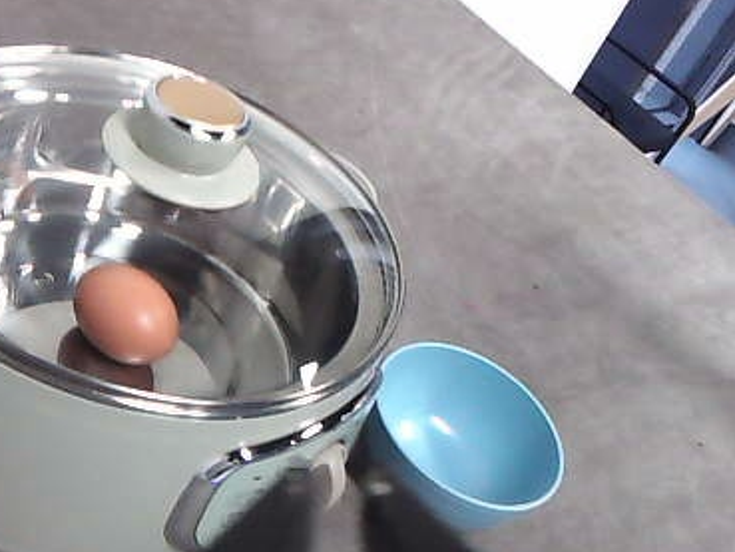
Along where the gripper points, the separation between its tips and the lid at (28, 166) is 30 cm.
The left/right gap between the gripper fingers and the egg at (126, 313) measures 10 cm to the left.
The side of the gripper that the lid at (28, 166) is on is the left.
Projected onto the approach axis, the distance from the fingertips to the egg at (126, 313) comes to 28 cm.
